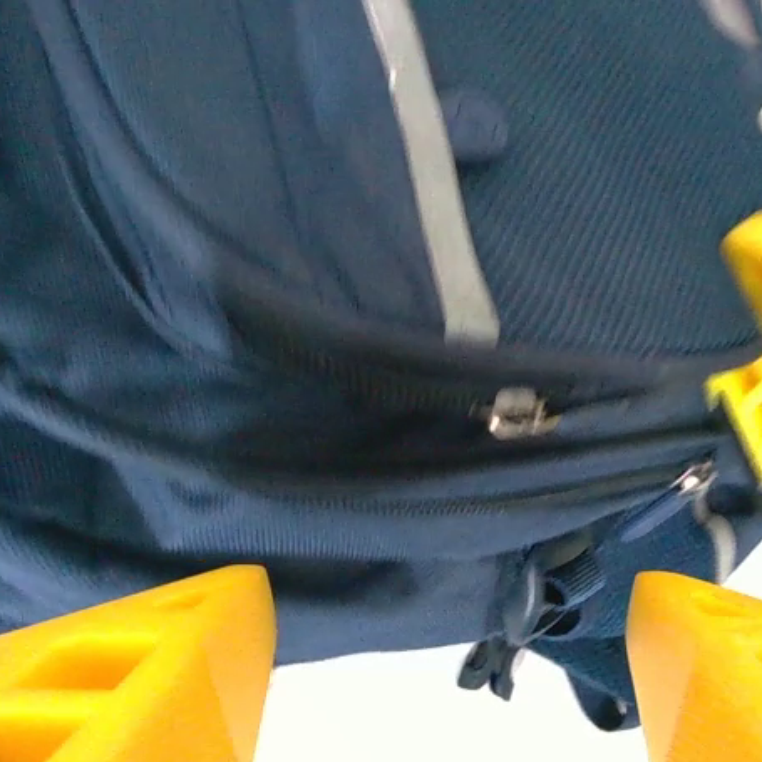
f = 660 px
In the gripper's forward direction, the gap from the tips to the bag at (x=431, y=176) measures 5 centimetres.
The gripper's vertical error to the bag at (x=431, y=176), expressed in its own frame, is 5 centimetres up.
